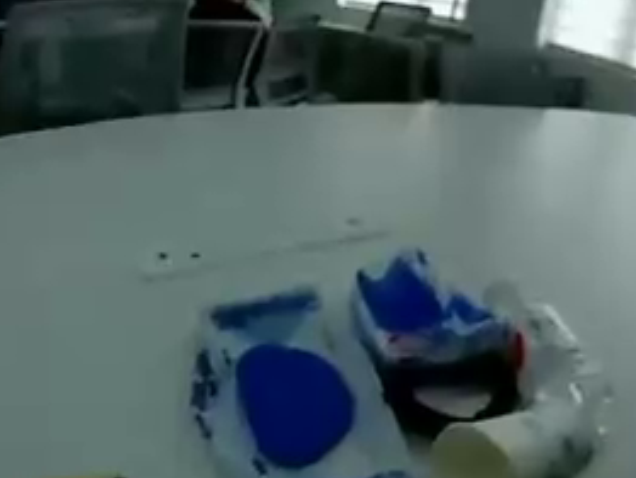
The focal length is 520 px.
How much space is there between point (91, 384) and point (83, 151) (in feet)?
1.918

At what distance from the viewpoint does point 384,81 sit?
175.9cm

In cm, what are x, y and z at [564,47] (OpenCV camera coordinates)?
(136.7, -113.1, 258.2)

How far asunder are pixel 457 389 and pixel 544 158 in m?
0.723

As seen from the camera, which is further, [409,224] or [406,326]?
[409,224]

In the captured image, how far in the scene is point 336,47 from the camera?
191.4 cm

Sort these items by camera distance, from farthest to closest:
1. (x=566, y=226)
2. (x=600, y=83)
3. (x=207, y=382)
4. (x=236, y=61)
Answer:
(x=600, y=83), (x=236, y=61), (x=566, y=226), (x=207, y=382)

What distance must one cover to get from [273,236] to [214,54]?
1.688 meters

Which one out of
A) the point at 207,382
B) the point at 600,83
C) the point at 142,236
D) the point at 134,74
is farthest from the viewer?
the point at 600,83

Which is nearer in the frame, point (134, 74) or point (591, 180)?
point (591, 180)

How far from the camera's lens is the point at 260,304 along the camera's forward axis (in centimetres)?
42.6

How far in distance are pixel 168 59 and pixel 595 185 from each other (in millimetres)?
950

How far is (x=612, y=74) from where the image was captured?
228.0cm

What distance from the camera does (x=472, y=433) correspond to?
0.252 metres

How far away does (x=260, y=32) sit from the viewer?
6.800ft

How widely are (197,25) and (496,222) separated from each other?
168.6 cm

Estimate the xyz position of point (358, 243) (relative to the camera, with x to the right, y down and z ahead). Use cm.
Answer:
(4.5, 0.6, 57.9)

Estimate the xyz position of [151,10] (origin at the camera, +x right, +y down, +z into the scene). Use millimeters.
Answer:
(-411, -513, 1074)

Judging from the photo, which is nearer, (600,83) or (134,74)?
(134,74)

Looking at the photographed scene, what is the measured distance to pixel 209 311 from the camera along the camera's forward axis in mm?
426

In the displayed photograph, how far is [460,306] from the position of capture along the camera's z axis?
416 mm

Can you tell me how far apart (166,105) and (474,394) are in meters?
0.990

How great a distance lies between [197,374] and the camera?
1.221ft
